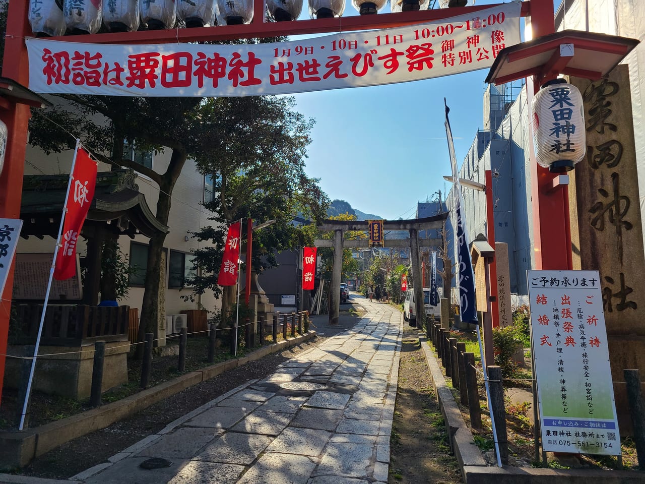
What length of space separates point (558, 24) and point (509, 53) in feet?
16.8

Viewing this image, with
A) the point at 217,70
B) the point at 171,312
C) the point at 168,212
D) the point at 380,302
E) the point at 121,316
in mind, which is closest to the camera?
the point at 217,70

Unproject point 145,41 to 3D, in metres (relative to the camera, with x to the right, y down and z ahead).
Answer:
(-2.59, -2.94, 6.42)

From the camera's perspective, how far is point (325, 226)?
25.1 m

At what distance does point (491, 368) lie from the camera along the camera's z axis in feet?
14.3

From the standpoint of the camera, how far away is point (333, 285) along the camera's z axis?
82.0ft

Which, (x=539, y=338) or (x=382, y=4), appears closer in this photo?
(x=539, y=338)

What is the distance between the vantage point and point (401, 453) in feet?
17.9

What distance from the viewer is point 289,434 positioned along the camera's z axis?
227 inches

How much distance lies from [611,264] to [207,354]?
28.9 ft

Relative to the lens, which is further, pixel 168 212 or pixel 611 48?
pixel 168 212

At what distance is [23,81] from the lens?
602cm

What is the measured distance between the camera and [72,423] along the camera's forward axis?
5320mm

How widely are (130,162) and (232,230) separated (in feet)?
10.7

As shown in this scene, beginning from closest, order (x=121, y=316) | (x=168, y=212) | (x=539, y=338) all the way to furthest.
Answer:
(x=539, y=338), (x=121, y=316), (x=168, y=212)

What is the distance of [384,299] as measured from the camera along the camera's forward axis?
63719mm

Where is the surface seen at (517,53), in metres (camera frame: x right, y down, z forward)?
(2.11, -2.04, 4.73)

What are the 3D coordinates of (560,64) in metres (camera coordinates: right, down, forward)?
(2.60, -1.94, 4.78)

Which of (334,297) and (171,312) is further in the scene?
(334,297)

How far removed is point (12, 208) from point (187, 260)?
11.1 metres

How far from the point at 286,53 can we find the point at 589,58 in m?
3.66

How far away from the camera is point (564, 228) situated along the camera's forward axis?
485 centimetres

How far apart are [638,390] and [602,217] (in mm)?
2252
